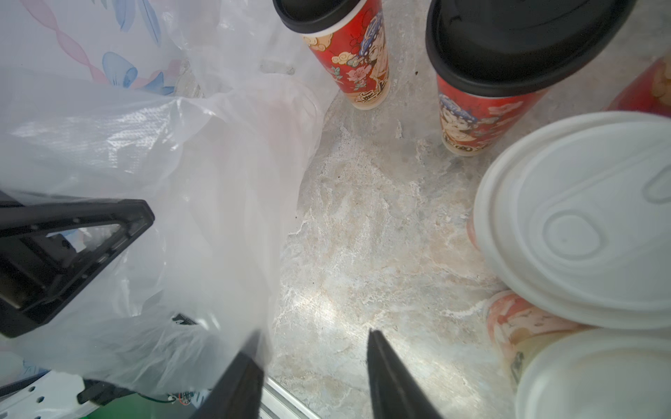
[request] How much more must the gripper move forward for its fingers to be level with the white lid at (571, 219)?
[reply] 2.7 cm forward.
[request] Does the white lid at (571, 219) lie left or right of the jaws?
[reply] Pretty sure it's right.
